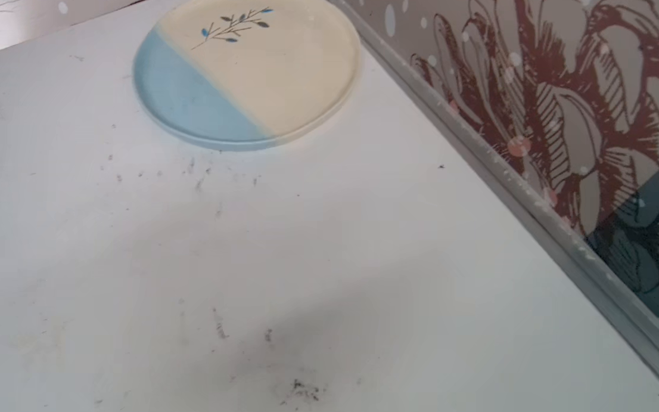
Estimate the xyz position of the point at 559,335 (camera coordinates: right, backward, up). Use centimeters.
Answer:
(13.8, -26.4, -7.5)

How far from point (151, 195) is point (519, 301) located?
10.60 inches

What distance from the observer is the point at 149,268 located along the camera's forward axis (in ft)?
0.871

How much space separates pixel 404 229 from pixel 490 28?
187 mm

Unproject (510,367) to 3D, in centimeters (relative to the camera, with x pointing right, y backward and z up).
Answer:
(10.5, -25.0, -9.1)

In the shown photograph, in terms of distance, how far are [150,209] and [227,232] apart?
66 millimetres

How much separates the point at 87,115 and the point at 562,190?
0.415 metres

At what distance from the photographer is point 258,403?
22.4cm

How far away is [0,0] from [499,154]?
0.528m

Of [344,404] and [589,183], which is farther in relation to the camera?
[589,183]

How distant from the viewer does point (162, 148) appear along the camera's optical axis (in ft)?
1.078

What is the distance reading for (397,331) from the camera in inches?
10.10

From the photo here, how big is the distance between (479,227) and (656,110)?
12.0 centimetres

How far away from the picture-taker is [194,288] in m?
0.260

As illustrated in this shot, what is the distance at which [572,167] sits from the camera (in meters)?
0.358

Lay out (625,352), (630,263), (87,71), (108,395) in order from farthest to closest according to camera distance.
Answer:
(87,71), (630,263), (625,352), (108,395)

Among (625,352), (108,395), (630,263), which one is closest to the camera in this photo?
(108,395)

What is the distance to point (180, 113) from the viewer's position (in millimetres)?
342

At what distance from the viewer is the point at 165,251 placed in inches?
10.81

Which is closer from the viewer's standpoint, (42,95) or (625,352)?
(625,352)

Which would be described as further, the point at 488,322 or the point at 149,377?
the point at 488,322

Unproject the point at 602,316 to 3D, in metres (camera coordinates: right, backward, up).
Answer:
(0.166, -0.274, -0.066)

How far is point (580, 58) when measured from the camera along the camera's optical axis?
0.325 m
